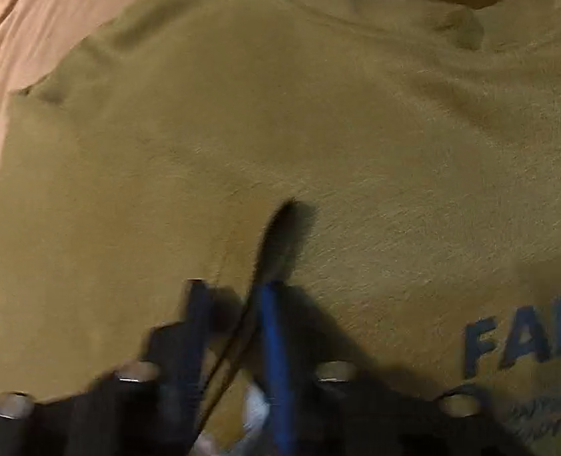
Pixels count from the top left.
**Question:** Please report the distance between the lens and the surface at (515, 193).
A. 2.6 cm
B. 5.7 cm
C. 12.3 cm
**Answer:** C

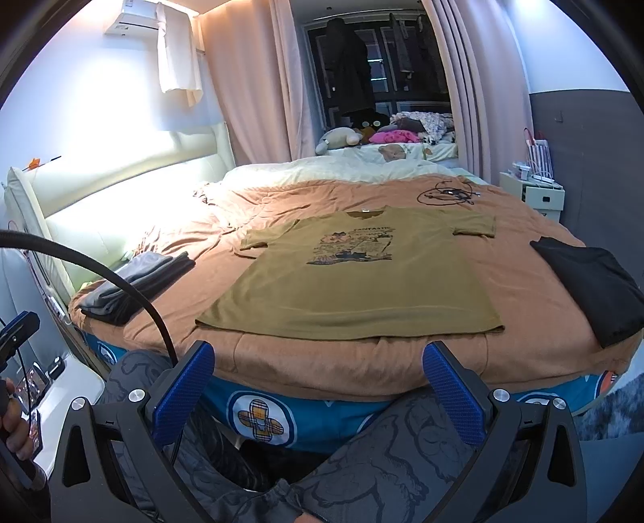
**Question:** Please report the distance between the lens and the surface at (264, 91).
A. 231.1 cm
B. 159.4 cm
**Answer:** B

